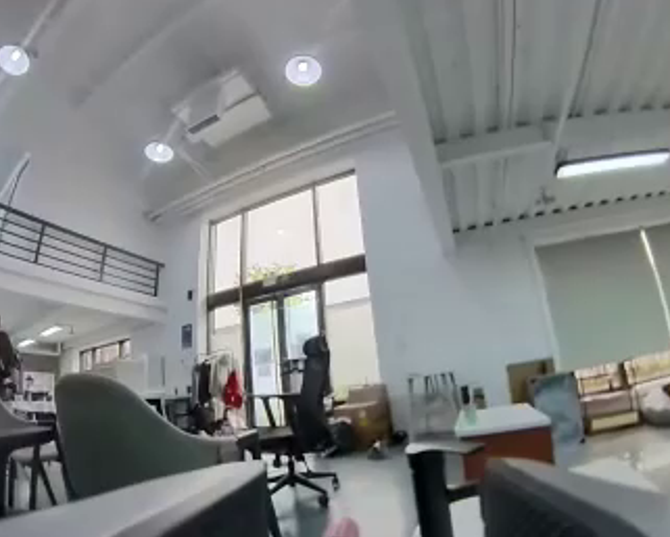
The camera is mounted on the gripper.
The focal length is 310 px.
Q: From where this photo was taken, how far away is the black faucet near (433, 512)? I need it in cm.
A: 28.0
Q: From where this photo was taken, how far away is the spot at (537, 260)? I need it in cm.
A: 385.1
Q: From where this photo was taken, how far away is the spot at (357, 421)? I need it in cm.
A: 329.1
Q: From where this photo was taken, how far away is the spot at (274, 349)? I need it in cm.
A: 531.0
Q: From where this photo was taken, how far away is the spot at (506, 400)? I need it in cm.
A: 341.3
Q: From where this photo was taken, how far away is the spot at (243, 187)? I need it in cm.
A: 629.9
